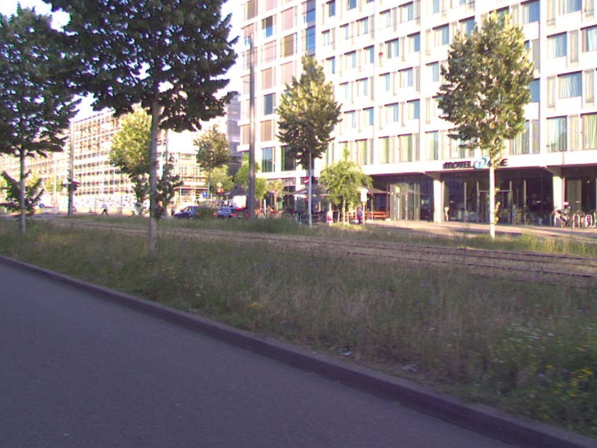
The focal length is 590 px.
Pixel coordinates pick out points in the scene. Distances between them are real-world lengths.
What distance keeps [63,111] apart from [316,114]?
9978 millimetres

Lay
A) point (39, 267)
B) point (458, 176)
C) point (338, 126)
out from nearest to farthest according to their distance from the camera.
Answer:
point (39, 267)
point (338, 126)
point (458, 176)

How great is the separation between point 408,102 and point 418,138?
137 inches

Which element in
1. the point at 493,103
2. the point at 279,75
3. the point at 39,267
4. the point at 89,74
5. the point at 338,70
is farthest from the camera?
the point at 279,75

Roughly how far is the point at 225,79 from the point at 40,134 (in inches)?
404

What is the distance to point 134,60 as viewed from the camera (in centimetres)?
1262

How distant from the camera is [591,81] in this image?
35.7 meters

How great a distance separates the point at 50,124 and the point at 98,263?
10181 millimetres

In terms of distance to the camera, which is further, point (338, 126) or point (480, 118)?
point (338, 126)

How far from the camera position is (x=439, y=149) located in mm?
46481

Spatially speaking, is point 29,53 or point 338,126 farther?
point 338,126

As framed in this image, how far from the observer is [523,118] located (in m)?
17.8

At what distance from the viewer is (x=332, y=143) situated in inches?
1073

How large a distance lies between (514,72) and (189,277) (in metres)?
12.4

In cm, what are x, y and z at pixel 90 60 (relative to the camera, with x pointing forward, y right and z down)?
(1139, -381, -298)

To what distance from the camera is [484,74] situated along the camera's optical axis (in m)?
18.8

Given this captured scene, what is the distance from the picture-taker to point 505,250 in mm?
15586

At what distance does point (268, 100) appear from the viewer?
70977mm

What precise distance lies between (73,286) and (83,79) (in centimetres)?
380

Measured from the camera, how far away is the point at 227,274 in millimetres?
9313

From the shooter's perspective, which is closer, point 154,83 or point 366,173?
point 154,83

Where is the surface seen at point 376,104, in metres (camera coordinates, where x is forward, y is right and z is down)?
(52.30, 7.17, -10.52)

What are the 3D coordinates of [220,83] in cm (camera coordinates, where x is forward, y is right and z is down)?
(1206, -155, -277)
